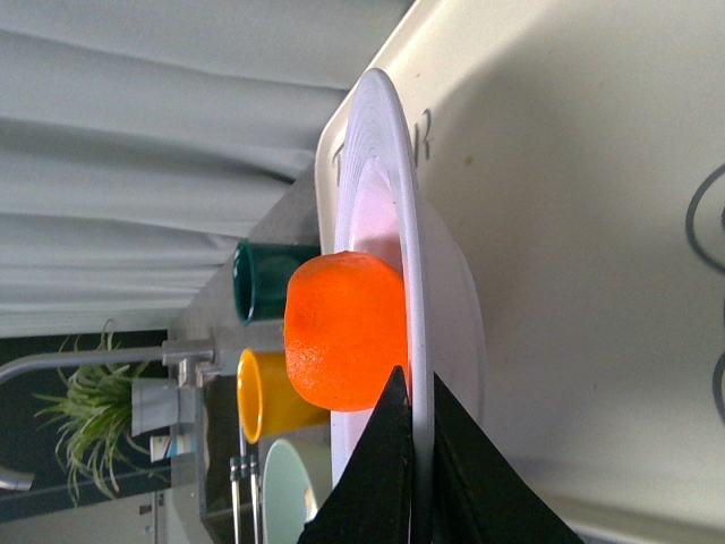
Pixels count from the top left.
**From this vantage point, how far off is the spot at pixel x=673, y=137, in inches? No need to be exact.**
Close to 6 in.

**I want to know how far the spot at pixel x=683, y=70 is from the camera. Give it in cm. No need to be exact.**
Somewhere near 14 cm.

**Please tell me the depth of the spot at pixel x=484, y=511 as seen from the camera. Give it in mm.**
Maybe 61 mm.

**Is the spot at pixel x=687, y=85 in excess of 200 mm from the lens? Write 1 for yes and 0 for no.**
0

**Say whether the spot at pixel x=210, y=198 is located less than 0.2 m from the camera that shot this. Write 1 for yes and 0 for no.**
0

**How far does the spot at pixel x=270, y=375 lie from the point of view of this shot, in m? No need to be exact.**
Looks like 0.35 m.

